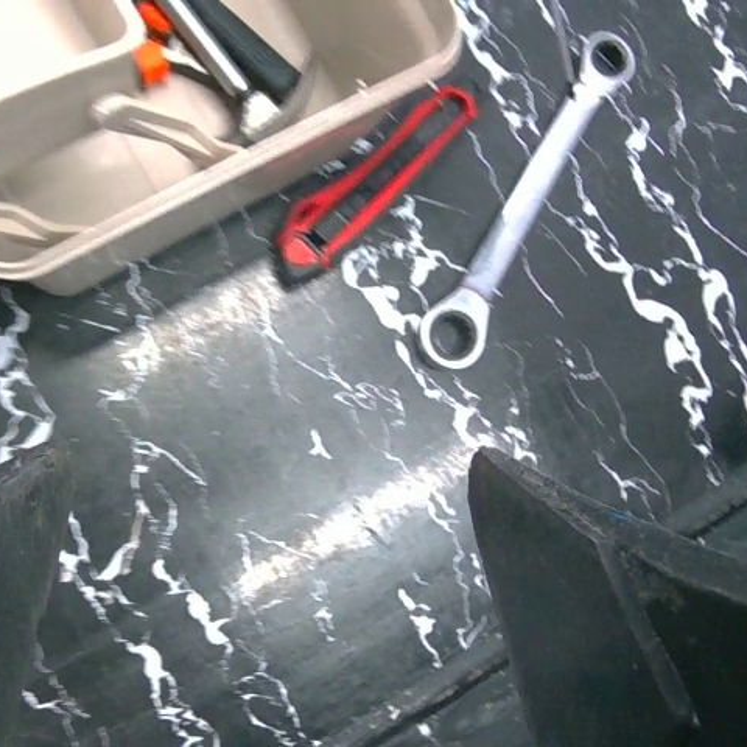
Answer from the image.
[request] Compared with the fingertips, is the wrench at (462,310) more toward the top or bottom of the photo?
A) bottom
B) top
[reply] B) top
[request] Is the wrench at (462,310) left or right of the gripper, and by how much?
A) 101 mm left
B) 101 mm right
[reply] B) 101 mm right
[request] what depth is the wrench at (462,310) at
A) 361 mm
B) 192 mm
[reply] A) 361 mm
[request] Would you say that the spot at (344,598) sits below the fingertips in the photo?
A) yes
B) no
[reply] A) yes
